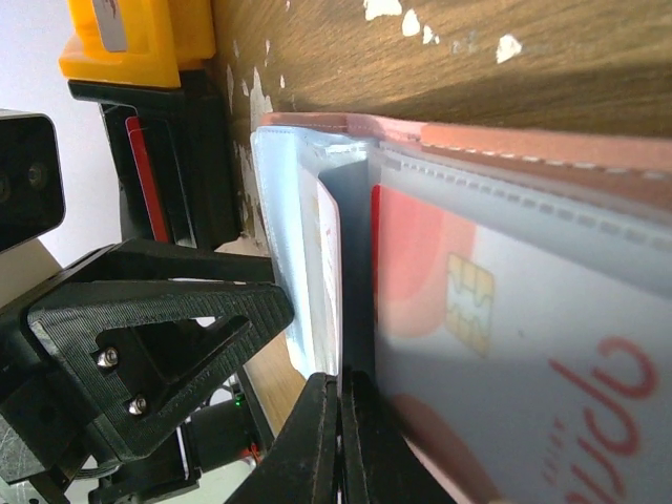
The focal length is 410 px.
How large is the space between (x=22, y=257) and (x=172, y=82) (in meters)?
0.106

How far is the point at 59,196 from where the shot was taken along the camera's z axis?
15.8cm

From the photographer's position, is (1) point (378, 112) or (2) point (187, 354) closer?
(1) point (378, 112)

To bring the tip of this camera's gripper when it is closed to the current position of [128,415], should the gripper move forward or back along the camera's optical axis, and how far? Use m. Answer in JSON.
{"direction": "forward", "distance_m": 0.045}

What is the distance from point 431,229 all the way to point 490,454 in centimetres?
3.6

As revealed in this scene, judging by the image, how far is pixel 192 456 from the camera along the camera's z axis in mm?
396

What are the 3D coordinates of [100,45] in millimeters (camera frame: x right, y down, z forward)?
(-137, -120, 235)

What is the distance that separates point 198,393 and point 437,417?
0.102 metres

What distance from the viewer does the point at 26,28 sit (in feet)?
1.773

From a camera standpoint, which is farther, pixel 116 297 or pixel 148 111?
pixel 148 111

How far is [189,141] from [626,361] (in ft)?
0.727

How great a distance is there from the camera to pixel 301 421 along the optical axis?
0.069m

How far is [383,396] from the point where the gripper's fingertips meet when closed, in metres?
0.010

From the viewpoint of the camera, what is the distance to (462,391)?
6.6 cm

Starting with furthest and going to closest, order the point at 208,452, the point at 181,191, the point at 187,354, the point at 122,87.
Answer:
the point at 208,452 > the point at 181,191 > the point at 122,87 > the point at 187,354

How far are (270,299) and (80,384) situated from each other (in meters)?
0.068

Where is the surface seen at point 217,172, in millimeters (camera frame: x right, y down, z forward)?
(-75, -51, 257)

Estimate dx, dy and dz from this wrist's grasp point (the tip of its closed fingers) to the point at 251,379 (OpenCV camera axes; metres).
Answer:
(-0.089, 0.097, 0.327)

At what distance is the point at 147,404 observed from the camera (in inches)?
5.71

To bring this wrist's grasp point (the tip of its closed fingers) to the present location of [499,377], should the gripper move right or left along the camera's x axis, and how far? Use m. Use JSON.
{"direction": "right", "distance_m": 0.022}

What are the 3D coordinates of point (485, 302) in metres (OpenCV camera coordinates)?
(0.021, 0.007, 0.058)

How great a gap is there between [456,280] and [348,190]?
32 mm

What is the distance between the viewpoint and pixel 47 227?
153 millimetres

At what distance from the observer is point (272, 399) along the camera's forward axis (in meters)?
0.320

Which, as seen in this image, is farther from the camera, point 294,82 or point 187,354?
point 187,354

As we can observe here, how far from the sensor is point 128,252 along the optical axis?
0.560 ft

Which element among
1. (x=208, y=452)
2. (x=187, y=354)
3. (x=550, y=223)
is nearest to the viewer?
(x=550, y=223)
